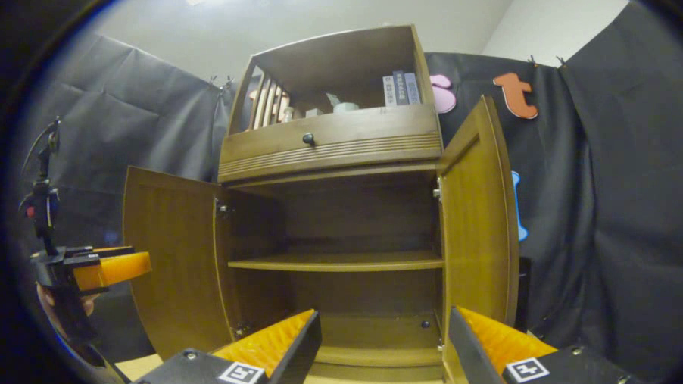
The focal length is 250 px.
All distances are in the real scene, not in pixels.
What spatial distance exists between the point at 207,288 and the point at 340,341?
42.3 cm

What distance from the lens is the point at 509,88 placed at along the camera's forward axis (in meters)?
0.955

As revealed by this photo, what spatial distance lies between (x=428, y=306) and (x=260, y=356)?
82.6 centimetres

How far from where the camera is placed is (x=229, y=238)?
2.005 ft

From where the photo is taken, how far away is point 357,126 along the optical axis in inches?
21.45

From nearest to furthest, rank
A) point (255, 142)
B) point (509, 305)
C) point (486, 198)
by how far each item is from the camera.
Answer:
point (509, 305), point (486, 198), point (255, 142)

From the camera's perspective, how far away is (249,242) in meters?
0.690

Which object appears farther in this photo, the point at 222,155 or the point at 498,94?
the point at 498,94

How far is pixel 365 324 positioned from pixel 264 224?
1.694ft

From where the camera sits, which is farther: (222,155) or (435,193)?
(222,155)

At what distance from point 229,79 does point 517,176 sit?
1673 millimetres

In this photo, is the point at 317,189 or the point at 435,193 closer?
the point at 435,193

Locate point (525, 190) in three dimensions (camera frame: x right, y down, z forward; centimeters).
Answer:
(82.2, -2.7, 86.4)

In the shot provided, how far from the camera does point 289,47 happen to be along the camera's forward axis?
75.9 centimetres

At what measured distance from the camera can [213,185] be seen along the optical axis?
1.927ft

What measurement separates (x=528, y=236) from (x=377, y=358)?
0.864 m

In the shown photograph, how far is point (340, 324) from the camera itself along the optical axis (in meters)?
0.736

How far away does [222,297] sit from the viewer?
529 mm

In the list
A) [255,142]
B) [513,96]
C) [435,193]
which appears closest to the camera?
[435,193]

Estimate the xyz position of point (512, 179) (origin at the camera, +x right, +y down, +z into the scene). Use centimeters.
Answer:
(14.8, -1.6, 17.5)

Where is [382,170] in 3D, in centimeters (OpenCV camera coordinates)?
(8.7, -5.3, 52.1)

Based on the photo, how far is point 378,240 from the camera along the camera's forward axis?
0.804 metres

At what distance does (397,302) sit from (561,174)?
3.280 feet
